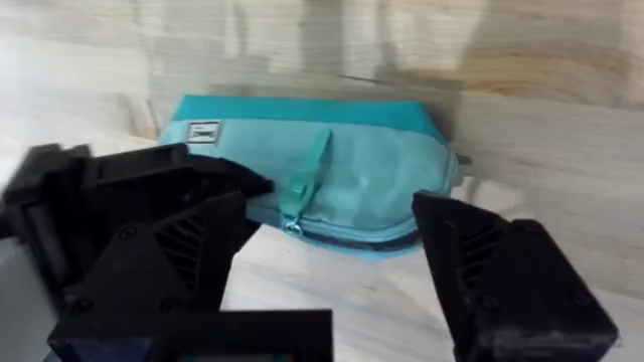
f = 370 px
Operator: How distant is the pouch zipper located at [302, 186] from pixel [344, 228]?
Robot: 1.5 inches
Operator: At what distance from the camera does the pouch zipper located at [302, 186] appear?
Robot: 9.0 inches
Operator: If I'm looking through this camera, how far away is pixel [311, 102]?
Robot: 10.5 inches
Operator: What's the straight distance from pixel [78, 123] over to pixel [202, 117]?
Robot: 9.1 inches
